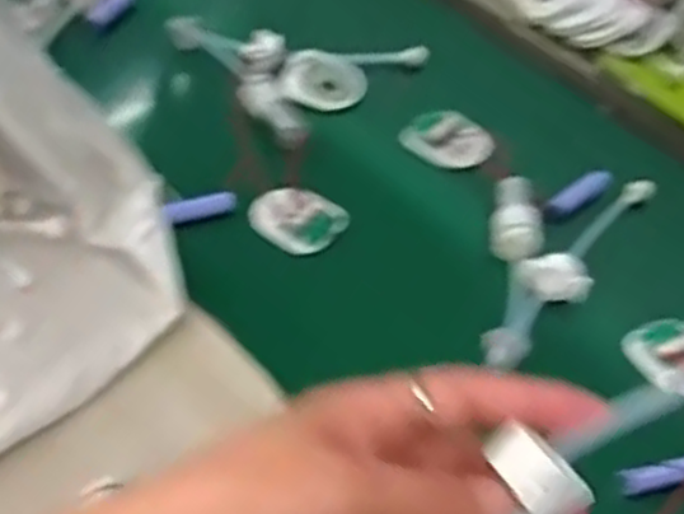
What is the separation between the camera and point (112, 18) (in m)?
0.779

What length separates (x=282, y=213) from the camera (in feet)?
2.090

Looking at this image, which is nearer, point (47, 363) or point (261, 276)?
point (47, 363)

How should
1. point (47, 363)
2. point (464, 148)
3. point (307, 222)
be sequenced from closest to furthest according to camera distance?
point (47, 363)
point (307, 222)
point (464, 148)

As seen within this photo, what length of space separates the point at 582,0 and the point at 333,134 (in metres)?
0.270

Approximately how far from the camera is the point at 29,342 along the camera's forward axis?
1.747ft

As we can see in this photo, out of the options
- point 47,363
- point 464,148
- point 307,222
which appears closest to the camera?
point 47,363

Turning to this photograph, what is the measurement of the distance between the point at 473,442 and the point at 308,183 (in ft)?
1.305

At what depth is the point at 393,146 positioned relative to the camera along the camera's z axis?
72.3 cm

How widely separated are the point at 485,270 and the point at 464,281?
17 millimetres

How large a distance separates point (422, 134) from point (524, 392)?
1.436ft

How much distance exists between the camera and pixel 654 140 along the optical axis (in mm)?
741

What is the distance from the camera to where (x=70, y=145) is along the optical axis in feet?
1.556

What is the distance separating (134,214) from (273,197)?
0.445 feet

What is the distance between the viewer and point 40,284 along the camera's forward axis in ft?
1.823

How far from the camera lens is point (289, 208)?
64.2 cm

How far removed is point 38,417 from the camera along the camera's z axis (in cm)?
48.4

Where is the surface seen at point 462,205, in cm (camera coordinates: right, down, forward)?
(8.8, -3.6, 70.6)

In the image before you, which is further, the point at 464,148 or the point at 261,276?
the point at 464,148

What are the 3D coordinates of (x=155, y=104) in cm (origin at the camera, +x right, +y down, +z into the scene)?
(-16.2, -12.8, 79.8)

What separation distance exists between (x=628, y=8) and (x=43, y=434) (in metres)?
0.595

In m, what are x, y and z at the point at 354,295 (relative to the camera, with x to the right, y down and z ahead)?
(0.008, 0.030, 0.681)
